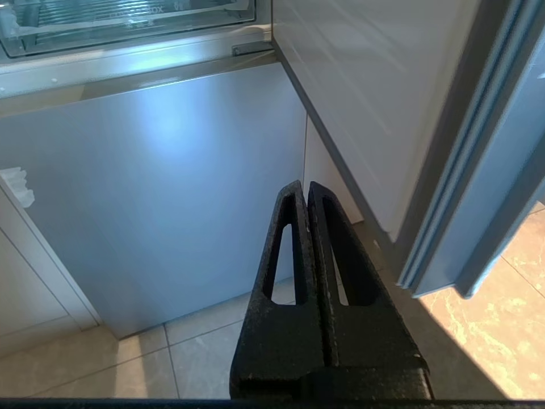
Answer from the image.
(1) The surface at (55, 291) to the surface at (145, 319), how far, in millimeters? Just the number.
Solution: 258
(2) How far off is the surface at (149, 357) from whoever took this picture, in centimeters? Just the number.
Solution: 111.8
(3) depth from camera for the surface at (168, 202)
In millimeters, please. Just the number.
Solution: 858
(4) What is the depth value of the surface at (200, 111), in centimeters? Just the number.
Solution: 73.5
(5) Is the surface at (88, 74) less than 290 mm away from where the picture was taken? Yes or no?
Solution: no
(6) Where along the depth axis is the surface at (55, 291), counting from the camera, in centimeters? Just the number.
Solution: 102.7
